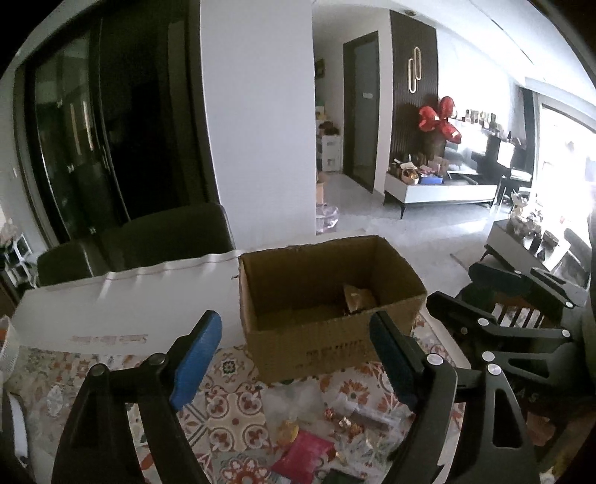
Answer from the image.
- is the open cardboard box at (320,335) behind the point at (389,82) depth-wise
- no
- Report the depth value at the point at (284,380). Roughly is fine. Tell me briefly.
- About 32 cm from the camera.
- does the biscuit packet at (359,298) sit closer to the lens than the white table at (123,302) does
- yes
- Could you check which is nearer to the camera, the point at (368,180) or the point at (190,295)? Answer in a sentence.
- The point at (190,295) is in front.
- How far is the white table at (123,302) away from the biscuit packet at (359,298)? Roughly is fine. Answer in a sentence.
- I get 56 cm.
